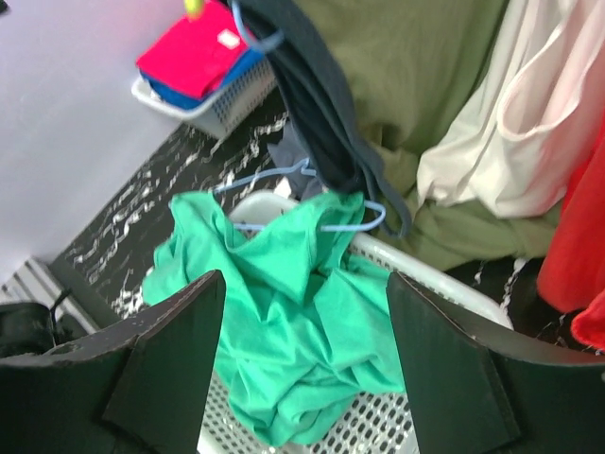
> Is a right pan the correct fix for the cream garment seen at <539, 132> being off-centre?
Yes.
> If the goal is to get the cream garment seen at <539, 132> farther from the photo's vertical midline, should I tap its left or right side?
Left.
